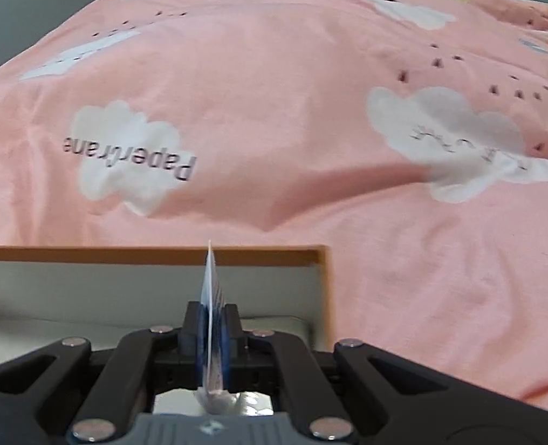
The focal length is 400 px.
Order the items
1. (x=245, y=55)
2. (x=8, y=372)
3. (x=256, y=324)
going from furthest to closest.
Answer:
(x=245, y=55) > (x=256, y=324) > (x=8, y=372)

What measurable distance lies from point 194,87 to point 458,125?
0.289 metres

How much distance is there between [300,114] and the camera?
1.229 feet

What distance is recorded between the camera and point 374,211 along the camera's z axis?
0.351m

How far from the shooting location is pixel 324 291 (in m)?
0.206

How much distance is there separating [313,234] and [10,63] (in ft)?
2.182

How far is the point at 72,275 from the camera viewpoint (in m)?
0.241

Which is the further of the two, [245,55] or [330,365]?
[245,55]

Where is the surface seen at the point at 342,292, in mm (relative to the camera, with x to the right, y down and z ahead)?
(55, 54, 314)

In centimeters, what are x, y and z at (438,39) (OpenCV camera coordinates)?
(23.9, -25.1, 49.3)

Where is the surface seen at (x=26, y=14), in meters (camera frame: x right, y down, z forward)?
(-0.964, -0.849, 1.239)

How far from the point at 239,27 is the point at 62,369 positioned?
0.437m

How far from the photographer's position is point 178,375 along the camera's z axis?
0.089 metres

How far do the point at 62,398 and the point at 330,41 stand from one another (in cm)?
44.5

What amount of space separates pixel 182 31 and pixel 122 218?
0.236 meters

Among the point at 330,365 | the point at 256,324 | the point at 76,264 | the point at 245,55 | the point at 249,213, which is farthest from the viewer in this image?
the point at 245,55

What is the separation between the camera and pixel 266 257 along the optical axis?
21.8 cm

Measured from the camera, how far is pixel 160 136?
38.7cm

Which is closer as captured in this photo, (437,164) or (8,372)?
(8,372)

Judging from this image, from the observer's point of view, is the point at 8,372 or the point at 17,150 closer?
the point at 8,372

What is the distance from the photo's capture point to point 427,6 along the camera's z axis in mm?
602

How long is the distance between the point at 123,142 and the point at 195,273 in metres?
0.228

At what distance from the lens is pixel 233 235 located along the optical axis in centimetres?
35.4
